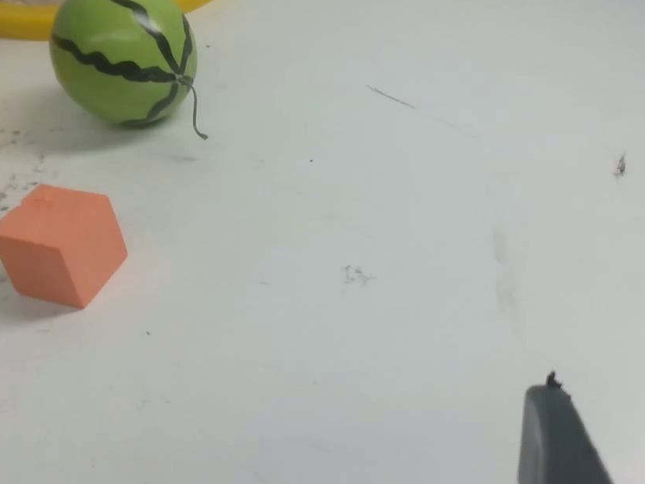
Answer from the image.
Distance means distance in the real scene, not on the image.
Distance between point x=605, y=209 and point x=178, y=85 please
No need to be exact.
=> 9in.
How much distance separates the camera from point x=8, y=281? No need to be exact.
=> 13in.
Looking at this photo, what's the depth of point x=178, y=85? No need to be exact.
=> 15in.
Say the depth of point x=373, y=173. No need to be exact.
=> 14in.
